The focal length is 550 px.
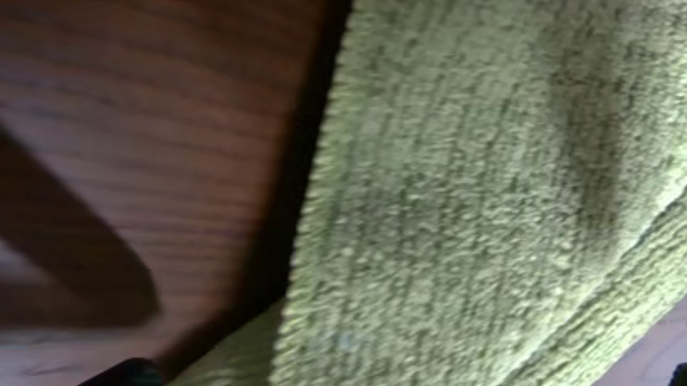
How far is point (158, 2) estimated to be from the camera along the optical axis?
0.082m

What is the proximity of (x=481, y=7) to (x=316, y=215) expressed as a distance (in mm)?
45

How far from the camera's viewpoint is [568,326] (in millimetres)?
137

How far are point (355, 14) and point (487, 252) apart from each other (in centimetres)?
5.1

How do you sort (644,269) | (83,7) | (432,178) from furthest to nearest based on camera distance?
(644,269)
(432,178)
(83,7)

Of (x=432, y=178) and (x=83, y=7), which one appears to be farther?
(x=432, y=178)

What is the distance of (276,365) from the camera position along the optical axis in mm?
97

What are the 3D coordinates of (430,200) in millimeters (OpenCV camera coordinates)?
(16, 1, 98)

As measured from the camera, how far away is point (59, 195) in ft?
0.292

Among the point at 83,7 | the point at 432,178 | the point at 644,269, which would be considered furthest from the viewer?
the point at 644,269

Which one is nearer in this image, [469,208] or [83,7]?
[83,7]

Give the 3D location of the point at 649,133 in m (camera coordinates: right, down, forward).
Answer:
(0.065, -0.013, 0.110)

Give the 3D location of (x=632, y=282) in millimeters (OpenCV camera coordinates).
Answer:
(79, 25, 140)

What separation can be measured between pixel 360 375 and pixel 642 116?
0.078m

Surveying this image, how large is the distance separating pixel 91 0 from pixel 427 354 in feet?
0.264

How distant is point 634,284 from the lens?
0.462ft

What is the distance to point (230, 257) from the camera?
0.113m

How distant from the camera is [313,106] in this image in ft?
0.343

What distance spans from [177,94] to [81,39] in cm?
1.6

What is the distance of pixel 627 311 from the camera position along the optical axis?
14.2cm

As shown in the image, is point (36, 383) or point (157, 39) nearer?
point (157, 39)

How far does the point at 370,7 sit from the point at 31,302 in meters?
0.074

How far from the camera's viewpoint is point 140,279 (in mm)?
105
